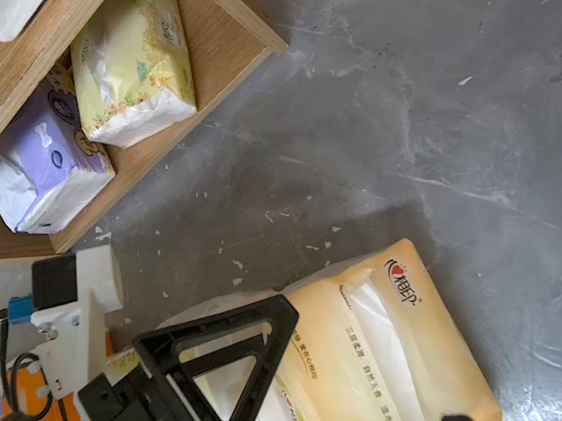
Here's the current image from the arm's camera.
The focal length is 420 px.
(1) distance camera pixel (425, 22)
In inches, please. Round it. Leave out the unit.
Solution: 12
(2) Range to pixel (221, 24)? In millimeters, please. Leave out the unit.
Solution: 354
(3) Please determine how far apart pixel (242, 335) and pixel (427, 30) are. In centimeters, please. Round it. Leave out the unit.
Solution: 23
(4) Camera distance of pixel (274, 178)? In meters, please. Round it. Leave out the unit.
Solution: 0.35
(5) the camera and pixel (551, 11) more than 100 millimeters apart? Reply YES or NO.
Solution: YES
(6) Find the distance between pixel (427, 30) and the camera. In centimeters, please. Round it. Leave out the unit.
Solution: 31
